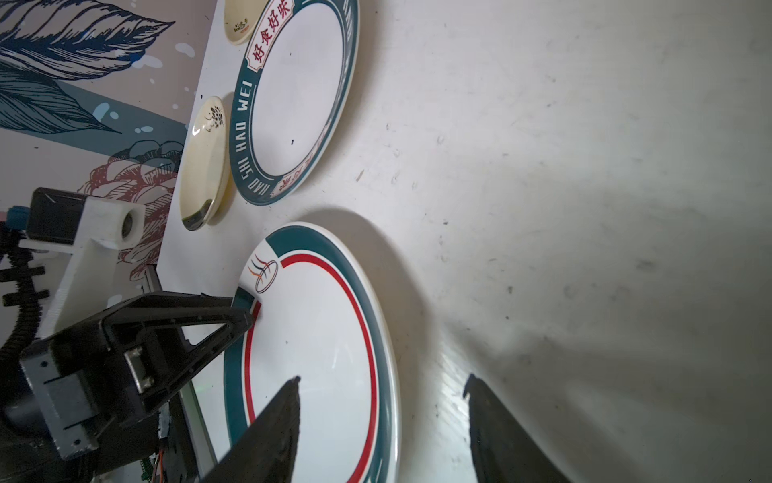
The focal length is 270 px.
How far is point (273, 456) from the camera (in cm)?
7.4
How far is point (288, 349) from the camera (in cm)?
19.6
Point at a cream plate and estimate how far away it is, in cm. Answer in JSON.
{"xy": [205, 170], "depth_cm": 35.6}
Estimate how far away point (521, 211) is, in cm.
10.8
